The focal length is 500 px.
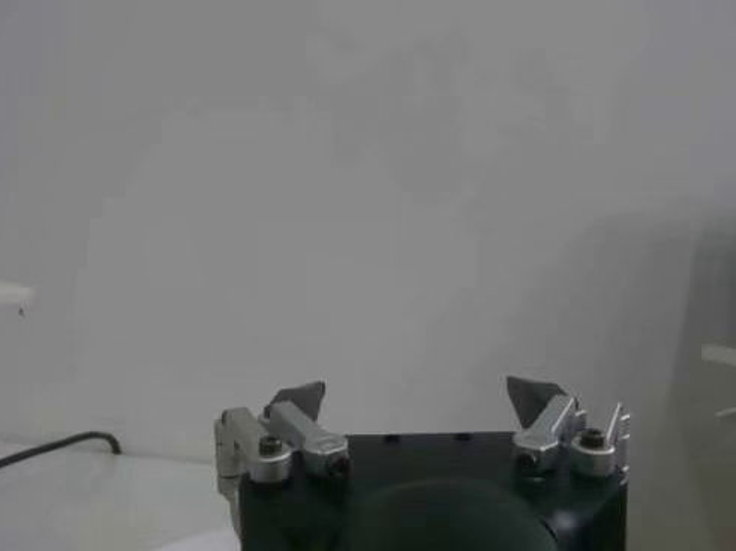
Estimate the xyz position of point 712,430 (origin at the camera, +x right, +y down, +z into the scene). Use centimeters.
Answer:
(46.0, 20.7, 61.7)

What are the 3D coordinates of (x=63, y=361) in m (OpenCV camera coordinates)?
(-0.311, 0.089, 0.526)

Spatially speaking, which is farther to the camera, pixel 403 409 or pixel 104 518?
pixel 403 409

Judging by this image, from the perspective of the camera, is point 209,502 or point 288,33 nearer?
point 209,502

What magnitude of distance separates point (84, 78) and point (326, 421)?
433mm

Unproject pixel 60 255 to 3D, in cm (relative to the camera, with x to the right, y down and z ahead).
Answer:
(-31.0, -2.0, 52.2)

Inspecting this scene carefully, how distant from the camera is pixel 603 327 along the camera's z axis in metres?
0.60

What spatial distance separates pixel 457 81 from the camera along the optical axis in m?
0.56

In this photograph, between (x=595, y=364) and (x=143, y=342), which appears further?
(x=595, y=364)

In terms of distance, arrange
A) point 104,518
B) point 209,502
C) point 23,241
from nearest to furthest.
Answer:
point 104,518 < point 209,502 < point 23,241

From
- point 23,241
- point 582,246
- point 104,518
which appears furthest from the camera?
point 582,246

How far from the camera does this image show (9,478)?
445 mm

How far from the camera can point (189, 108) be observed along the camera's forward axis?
528 millimetres

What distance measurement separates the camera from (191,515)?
0.43 metres

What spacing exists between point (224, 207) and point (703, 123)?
1.993 feet

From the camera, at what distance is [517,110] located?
57.5 cm

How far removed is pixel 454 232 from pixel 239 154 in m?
0.25

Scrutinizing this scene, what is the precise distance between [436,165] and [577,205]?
0.18 metres

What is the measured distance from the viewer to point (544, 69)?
577 millimetres

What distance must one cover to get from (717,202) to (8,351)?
84.7cm

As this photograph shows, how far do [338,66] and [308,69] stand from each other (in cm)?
3.3

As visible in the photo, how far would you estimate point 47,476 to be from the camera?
0.46m

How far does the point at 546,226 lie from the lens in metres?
0.58
